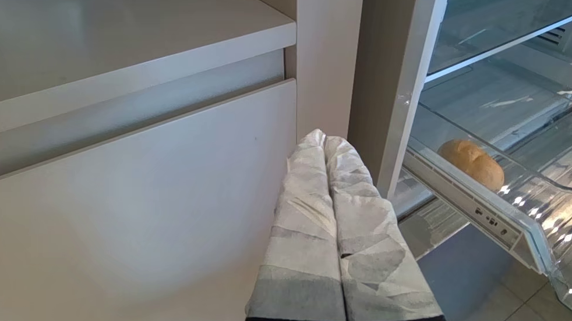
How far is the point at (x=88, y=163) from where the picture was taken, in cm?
Depth: 27 cm.
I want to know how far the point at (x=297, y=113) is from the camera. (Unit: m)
I'd say 0.36 m.
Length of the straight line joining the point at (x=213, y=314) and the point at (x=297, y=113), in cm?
29 cm
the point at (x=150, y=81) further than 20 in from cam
no
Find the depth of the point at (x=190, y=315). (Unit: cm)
45 cm from the camera.
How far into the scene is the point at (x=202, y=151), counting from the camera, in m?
Looks like 0.32 m.
